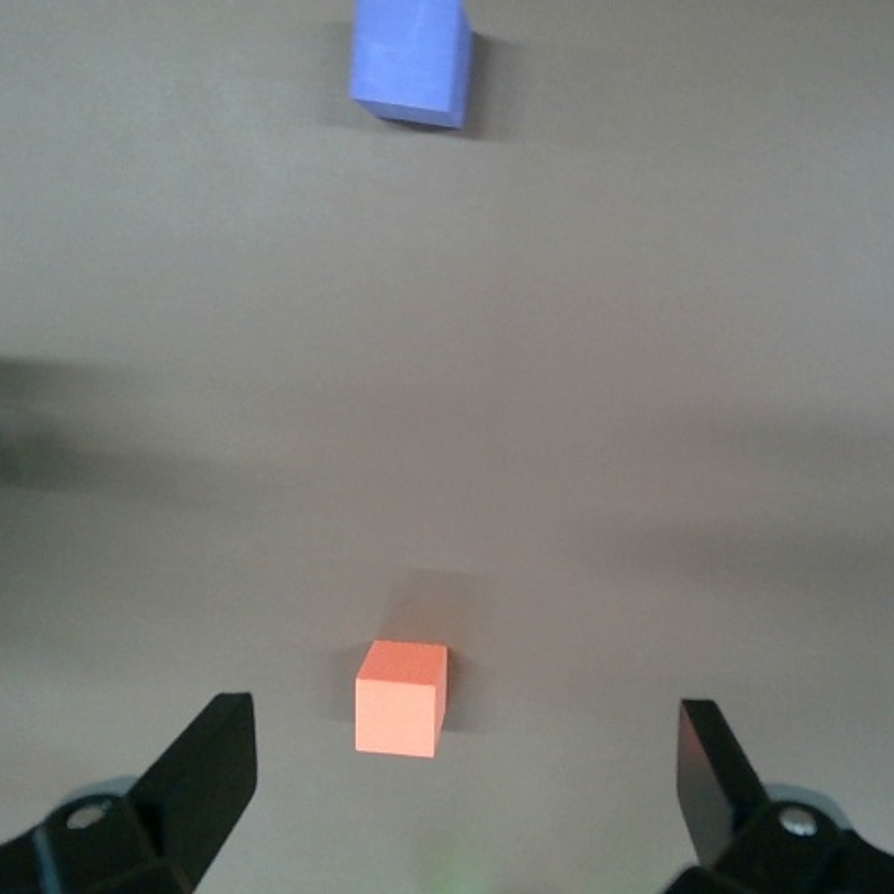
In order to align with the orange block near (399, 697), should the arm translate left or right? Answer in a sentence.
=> Horizontally, the orange block near (399, 697) is offset from the gripper to the left.
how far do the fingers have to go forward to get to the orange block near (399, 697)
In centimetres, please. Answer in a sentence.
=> In the pointing direction, the distance still to close between the jaws and the orange block near (399, 697) is 35.4 cm.
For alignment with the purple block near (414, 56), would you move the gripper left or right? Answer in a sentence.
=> The lateral correction needed for the purple block near (414, 56) is to the left.
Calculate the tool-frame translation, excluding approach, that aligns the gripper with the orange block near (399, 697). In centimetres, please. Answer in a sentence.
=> In gripper coordinates, pointing the fingers straight at the orange block near (399, 697) calls for a shift of 7.6 cm to the left and 16.6 cm down.
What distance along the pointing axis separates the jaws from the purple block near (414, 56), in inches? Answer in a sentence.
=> Moving straight along its axis, the tool tip reaches the level of the purple block near (414, 56) after 11.1 in.
